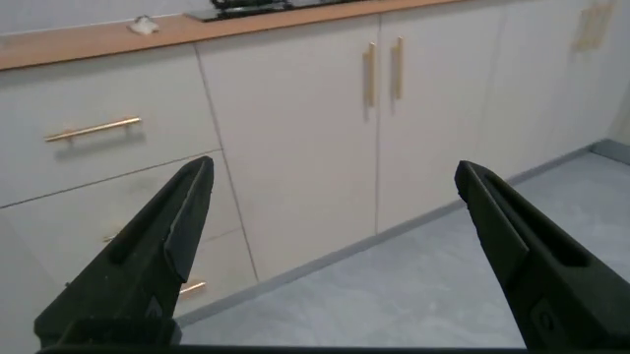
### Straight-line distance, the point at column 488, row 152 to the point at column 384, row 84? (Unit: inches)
24

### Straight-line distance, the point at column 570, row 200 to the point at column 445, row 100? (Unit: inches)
32

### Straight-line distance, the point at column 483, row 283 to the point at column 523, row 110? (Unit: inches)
25

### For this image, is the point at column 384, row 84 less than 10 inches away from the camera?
No.

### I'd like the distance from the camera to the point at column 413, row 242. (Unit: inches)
45

